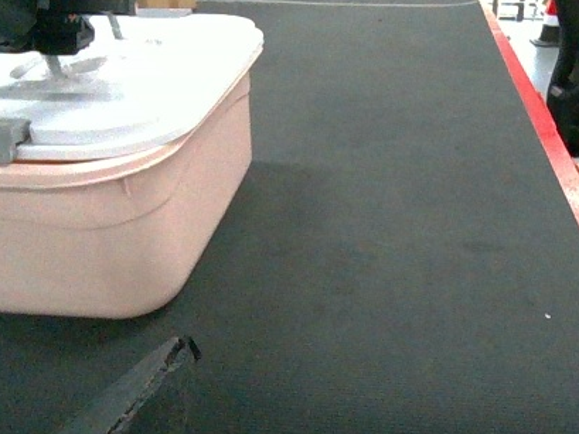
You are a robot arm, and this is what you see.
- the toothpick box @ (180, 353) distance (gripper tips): No toothpick box in view
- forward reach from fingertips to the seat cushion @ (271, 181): Not in view
